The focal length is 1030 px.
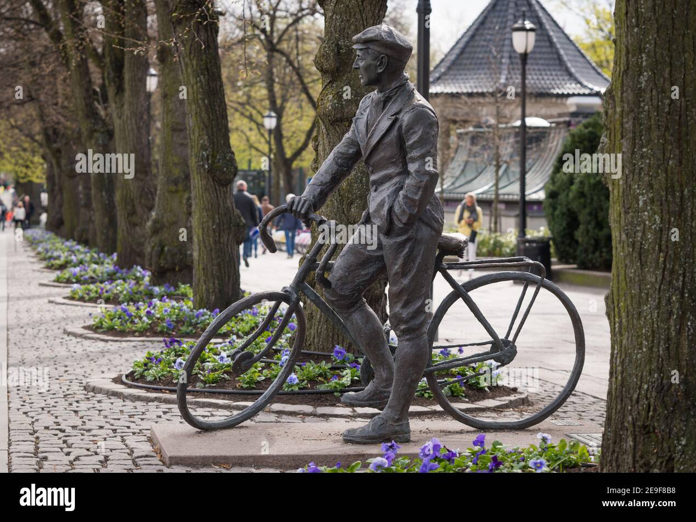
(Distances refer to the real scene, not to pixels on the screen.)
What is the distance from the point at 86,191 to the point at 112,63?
10.2 m

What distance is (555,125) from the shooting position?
3147 centimetres

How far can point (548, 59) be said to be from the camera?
122ft

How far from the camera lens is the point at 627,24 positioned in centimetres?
435

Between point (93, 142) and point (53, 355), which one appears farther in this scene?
point (93, 142)

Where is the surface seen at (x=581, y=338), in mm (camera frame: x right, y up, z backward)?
(1528, -508, -6739)

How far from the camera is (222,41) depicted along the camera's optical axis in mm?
21984

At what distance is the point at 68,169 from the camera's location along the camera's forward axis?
3011 cm

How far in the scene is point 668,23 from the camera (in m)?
4.24

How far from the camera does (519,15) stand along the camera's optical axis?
3794cm

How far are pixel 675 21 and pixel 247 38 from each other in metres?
8.80

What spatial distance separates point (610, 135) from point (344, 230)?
338 cm

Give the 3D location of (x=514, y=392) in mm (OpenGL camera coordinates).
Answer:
(1250, -987, -7743)

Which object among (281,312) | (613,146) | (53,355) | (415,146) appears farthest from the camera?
(53,355)

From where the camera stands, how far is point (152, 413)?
23.5 feet

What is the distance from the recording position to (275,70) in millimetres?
40968

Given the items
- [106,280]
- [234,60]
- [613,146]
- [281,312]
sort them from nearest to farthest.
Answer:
[613,146] → [281,312] → [106,280] → [234,60]

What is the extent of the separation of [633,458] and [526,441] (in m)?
1.72

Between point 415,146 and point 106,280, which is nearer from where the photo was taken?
point 415,146

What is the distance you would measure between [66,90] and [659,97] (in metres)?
22.7

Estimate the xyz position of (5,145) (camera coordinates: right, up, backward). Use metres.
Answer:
(-17.22, 5.80, -51.71)

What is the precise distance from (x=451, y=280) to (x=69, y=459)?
8.20 ft
